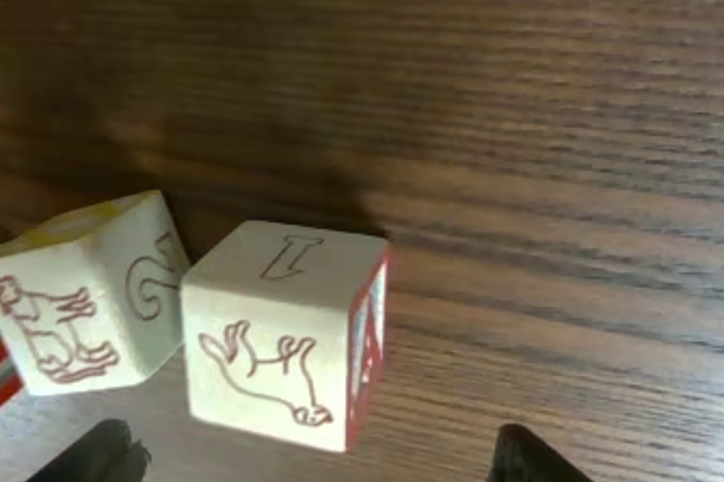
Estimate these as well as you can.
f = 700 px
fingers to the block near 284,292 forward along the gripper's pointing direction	2.8 centimetres
